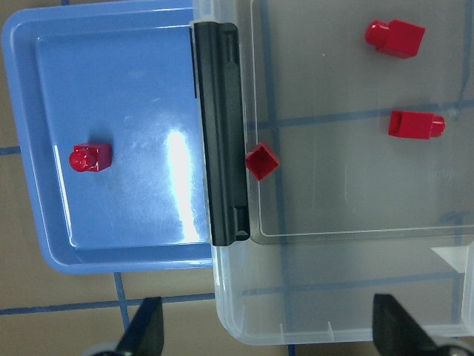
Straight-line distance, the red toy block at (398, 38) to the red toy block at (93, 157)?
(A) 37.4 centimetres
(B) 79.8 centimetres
A
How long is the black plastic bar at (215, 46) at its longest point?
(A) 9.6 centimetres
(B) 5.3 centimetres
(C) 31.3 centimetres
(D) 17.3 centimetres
D
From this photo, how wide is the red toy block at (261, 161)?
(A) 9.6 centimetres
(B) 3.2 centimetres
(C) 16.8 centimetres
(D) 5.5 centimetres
B
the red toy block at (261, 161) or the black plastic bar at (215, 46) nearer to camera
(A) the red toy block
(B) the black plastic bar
B
